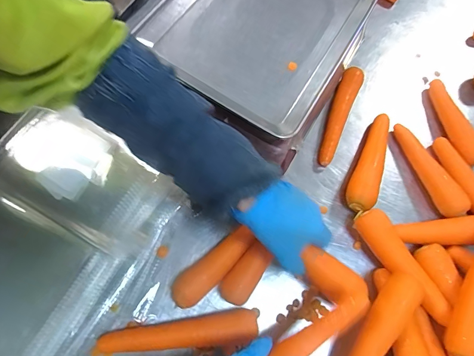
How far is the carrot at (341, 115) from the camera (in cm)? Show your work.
Edges: (357, 67), (318, 164)
Actual span: about 16.8 cm
Span in the image = sqrt((357 - 318)^2 + (164 - 67)^2) = 105 px
Focal length: about 350 px
Depth = focal length * actual span / span in the image = 350 * 16.8 / 105 = 56.0 cm
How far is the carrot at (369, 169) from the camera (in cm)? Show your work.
Edges: (381, 114), (356, 213)
Actual span: about 15.5 cm
Span in the image = sqrt((381 - 356)^2 + (213 - 114)^2) = 102 px
Depth = focal length * actual span / span in the image = 350 * 15.5 / 102 = 53.2 cm
